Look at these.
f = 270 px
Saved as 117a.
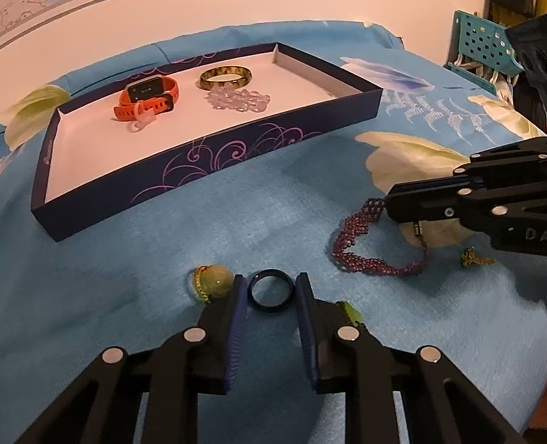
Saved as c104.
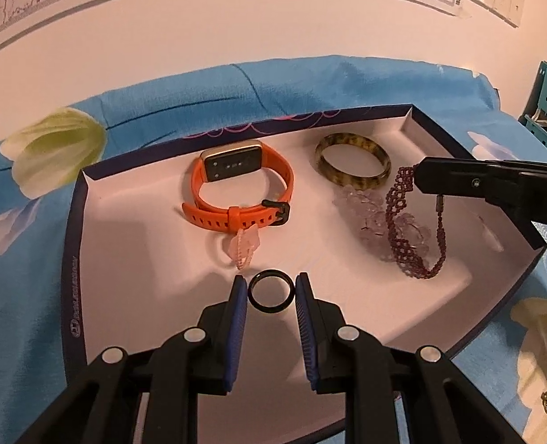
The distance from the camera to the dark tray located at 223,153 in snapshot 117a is 17.6 cm.
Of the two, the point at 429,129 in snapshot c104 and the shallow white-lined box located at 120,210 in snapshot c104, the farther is the point at 429,129 in snapshot c104.
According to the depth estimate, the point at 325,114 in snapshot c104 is 20.5 cm from the camera.
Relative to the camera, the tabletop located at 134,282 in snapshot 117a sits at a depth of 12.9 cm.
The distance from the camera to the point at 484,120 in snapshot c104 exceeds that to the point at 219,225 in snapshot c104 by 14.9 cm.
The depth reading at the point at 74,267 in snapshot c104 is 11.8 cm.
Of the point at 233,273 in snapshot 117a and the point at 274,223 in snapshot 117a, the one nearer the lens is the point at 233,273 in snapshot 117a.
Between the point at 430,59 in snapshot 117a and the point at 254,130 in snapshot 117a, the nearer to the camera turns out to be the point at 254,130 in snapshot 117a.
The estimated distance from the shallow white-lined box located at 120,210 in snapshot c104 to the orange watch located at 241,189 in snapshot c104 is 8.6 cm.
